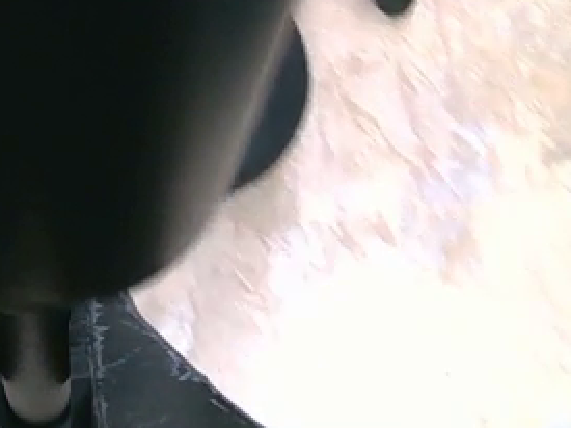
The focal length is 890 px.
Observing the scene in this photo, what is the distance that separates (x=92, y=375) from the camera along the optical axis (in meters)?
0.088

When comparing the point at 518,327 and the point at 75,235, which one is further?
the point at 518,327

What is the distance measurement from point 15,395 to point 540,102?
340mm

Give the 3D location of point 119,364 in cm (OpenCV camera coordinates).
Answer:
(-1.7, 1.5, 9.1)

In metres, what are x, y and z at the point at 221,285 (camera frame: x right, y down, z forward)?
(-0.025, 0.026, 0.338)

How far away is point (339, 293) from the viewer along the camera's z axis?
0.351m

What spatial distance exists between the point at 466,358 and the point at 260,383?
79mm

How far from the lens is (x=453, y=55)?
404mm

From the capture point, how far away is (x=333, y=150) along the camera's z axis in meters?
0.371

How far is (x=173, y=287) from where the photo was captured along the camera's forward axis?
332 millimetres

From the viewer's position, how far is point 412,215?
372 millimetres

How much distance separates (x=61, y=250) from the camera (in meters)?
0.068

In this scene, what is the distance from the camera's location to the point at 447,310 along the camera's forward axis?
0.363 meters

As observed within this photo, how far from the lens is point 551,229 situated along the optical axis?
0.388 metres

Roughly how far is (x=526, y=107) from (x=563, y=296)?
0.081m

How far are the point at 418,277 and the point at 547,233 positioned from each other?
0.060 metres

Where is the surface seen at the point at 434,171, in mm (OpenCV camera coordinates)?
(58, -18, 381)

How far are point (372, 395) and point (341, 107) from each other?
0.114 m

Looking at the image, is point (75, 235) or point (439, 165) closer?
point (75, 235)

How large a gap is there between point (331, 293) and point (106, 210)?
28.8 cm
